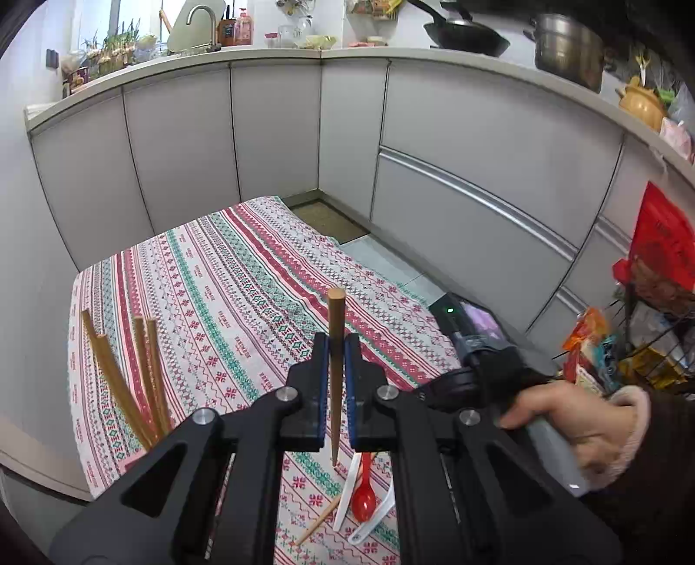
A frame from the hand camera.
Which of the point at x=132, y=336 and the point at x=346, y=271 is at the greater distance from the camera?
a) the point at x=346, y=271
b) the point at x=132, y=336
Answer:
a) the point at x=346, y=271
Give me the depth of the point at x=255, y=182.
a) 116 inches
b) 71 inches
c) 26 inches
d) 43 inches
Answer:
d) 43 inches
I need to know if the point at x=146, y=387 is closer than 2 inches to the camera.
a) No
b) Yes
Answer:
a) No
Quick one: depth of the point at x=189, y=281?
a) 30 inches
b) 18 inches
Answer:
b) 18 inches
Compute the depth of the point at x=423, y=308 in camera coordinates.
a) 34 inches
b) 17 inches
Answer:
b) 17 inches
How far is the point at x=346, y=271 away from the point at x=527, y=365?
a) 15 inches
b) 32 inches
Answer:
a) 15 inches
